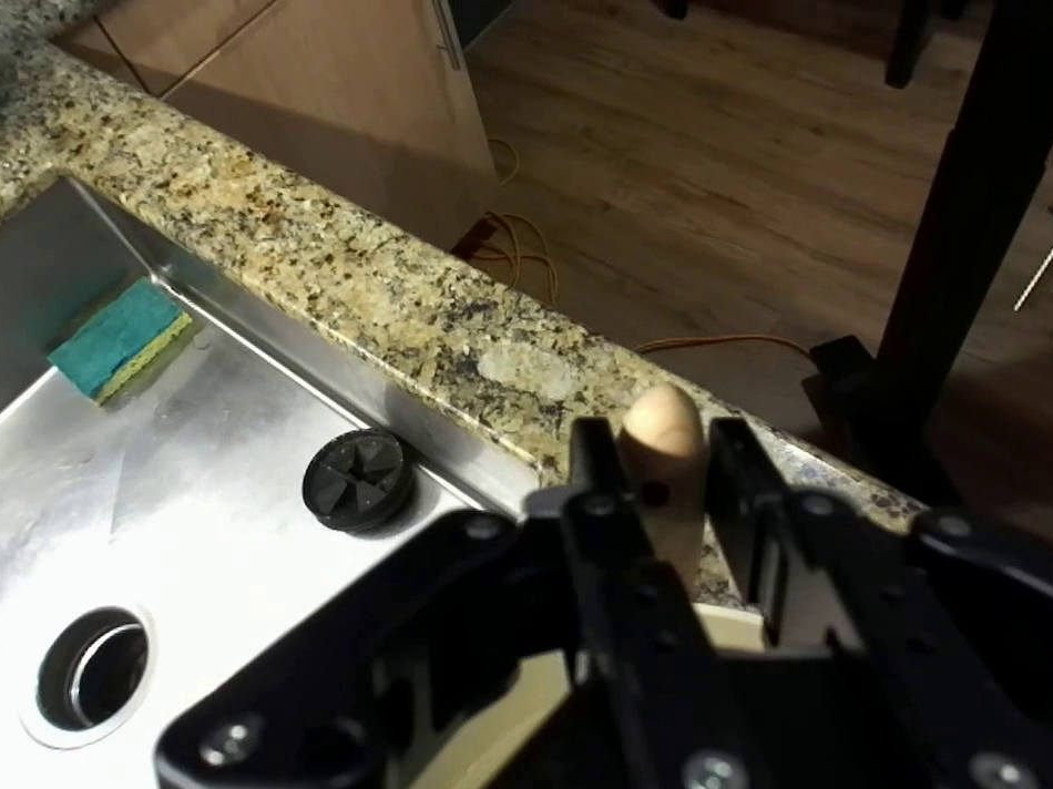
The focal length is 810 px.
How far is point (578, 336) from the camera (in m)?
0.483
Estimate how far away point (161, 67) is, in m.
0.937
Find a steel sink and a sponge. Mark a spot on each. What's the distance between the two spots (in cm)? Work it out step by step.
Steel sink: at (227, 475), depth ≈ 67.6 cm
Sponge: at (122, 339), depth ≈ 73.6 cm
Offset across the image ≈ 16.6 cm
Depth offset = 73.6 - 67.6 = 6.0 cm
Straight-line distance = sqrt(offset across the image^2 + depth offset^2) = sqrt(16.6^2 + 6.0^2) = 17.7 cm
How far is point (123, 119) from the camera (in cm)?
67.2
